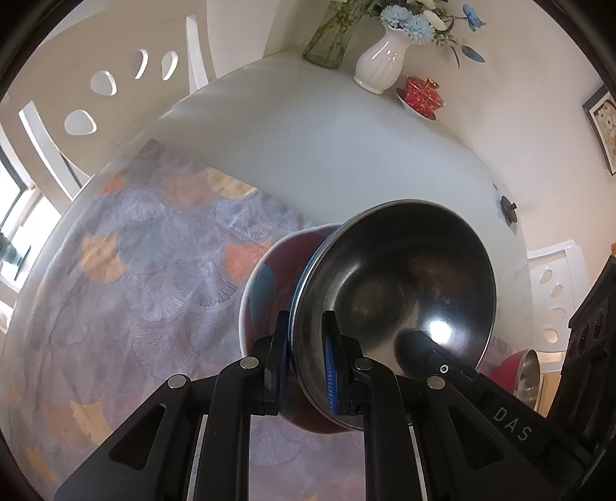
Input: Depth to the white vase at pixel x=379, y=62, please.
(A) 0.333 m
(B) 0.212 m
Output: (A) 0.333 m
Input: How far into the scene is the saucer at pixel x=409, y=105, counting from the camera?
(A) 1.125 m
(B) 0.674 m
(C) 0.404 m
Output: (C) 0.404 m
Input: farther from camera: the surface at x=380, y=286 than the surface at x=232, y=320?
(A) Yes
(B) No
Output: (B) No
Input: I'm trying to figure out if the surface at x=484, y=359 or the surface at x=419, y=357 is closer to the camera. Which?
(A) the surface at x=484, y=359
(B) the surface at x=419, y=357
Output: (B) the surface at x=419, y=357
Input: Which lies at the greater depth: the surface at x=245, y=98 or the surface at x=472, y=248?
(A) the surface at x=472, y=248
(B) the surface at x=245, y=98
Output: (B) the surface at x=245, y=98
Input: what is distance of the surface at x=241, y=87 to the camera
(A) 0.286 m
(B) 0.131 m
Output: (A) 0.286 m
